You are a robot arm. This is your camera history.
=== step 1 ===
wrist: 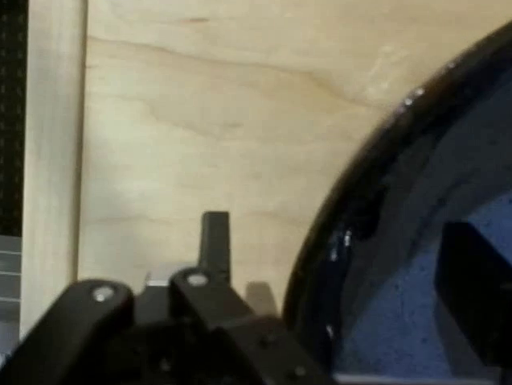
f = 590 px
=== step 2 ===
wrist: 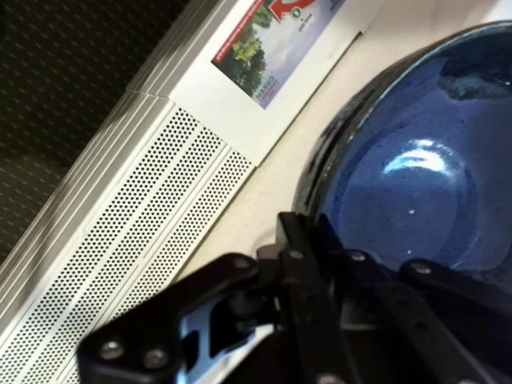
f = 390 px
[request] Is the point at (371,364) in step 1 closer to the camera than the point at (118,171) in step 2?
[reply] yes
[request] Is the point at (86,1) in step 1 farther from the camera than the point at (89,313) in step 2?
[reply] no
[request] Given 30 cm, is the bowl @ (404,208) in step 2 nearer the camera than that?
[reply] yes
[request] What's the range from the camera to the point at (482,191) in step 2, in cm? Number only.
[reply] 20.7
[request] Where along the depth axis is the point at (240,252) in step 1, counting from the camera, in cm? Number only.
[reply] 19.9
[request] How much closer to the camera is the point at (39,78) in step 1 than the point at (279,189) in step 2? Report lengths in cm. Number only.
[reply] 21.0
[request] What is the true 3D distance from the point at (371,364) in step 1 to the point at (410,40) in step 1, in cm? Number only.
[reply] 10.4
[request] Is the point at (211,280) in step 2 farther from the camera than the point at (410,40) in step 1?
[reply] no
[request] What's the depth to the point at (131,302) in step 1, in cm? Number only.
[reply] 11.5
